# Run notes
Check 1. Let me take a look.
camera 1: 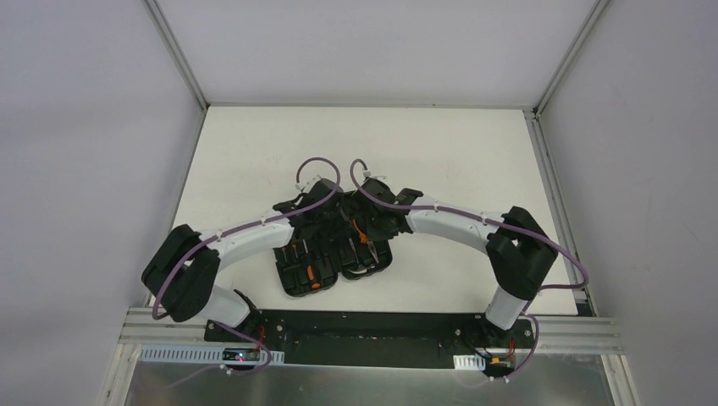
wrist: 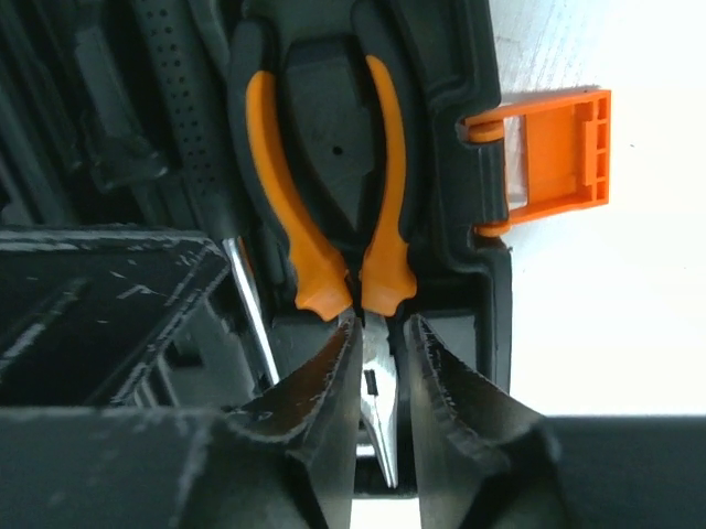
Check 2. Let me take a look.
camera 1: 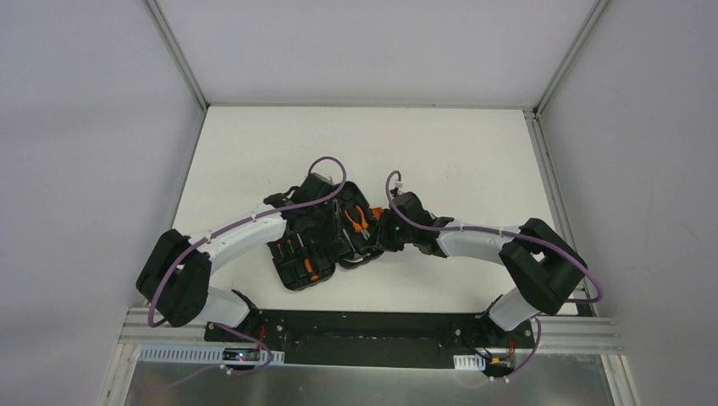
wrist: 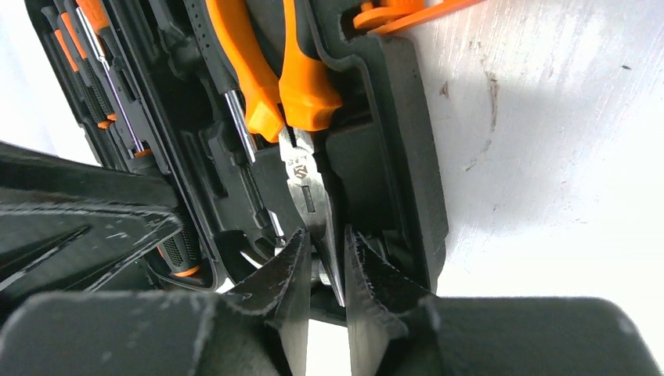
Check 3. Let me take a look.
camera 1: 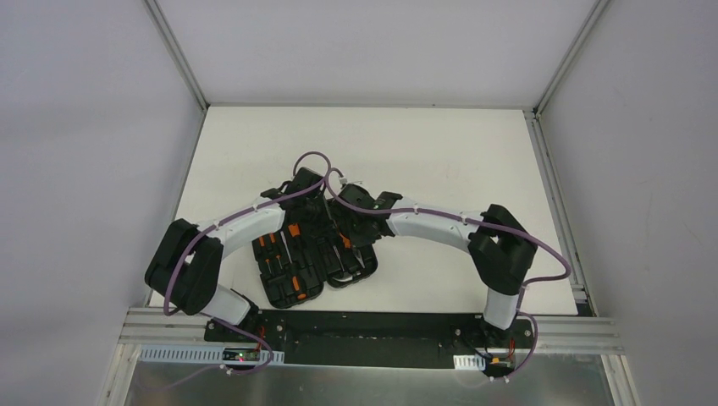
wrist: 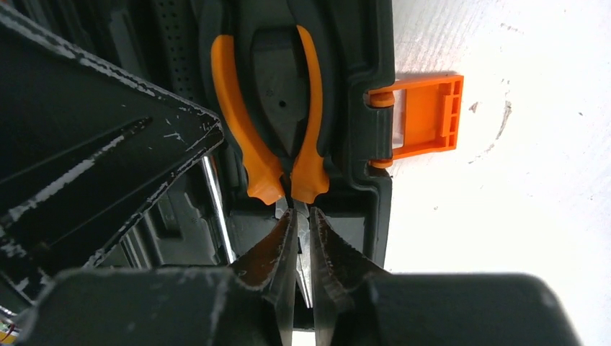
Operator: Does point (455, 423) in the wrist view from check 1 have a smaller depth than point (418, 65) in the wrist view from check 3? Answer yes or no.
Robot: Yes
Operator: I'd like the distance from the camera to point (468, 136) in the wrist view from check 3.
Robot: Roughly 158 mm
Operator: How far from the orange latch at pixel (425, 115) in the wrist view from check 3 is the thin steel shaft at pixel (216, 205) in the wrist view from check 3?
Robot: Roughly 120 mm
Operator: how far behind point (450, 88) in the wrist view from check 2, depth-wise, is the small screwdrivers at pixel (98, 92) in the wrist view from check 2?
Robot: Roughly 135 mm
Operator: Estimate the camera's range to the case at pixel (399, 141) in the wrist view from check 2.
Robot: Roughly 96 mm
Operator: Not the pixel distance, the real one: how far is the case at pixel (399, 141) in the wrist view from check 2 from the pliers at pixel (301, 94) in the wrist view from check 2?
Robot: Roughly 37 mm
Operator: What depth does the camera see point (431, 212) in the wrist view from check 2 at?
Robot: Roughly 111 mm
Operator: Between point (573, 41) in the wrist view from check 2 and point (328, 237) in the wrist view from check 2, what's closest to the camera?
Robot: Point (573, 41) in the wrist view from check 2
